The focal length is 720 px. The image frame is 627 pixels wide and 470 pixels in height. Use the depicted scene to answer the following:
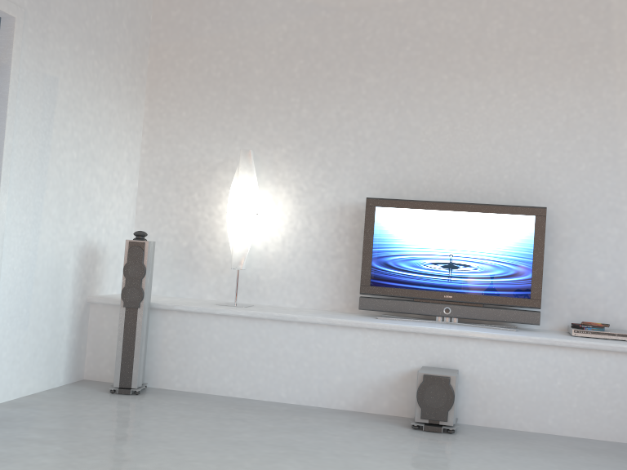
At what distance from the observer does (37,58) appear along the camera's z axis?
16.1ft

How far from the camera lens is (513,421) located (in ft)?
16.2

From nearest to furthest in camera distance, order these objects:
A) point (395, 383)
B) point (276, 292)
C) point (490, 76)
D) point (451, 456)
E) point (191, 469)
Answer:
point (191, 469), point (451, 456), point (395, 383), point (490, 76), point (276, 292)

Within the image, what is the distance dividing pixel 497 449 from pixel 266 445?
55.6 inches

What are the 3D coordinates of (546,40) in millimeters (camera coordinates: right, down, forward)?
(1817, -1518, 5543)

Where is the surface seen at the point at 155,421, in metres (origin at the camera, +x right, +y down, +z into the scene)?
(-0.98, 1.16, 4.58)

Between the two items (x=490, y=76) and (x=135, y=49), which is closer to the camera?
(x=490, y=76)

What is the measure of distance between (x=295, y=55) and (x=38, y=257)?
8.50 ft

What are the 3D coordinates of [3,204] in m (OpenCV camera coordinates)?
(-1.96, -0.19, 4.66)

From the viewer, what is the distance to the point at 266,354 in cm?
539

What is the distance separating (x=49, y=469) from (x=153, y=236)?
2.98 m

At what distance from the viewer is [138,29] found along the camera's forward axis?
20.3ft

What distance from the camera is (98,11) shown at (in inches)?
219

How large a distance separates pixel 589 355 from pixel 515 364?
0.49 metres

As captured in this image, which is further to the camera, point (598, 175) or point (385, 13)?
point (385, 13)

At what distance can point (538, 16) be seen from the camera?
5565 millimetres

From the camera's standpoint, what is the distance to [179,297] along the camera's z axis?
6.21m

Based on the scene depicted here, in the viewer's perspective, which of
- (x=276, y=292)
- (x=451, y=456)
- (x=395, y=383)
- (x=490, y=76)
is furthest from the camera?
(x=276, y=292)

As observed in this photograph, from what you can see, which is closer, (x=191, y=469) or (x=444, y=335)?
(x=191, y=469)

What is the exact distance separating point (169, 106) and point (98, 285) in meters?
1.65

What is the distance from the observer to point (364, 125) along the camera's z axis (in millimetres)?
5878

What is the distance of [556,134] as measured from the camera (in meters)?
5.50

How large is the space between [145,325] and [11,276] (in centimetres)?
102
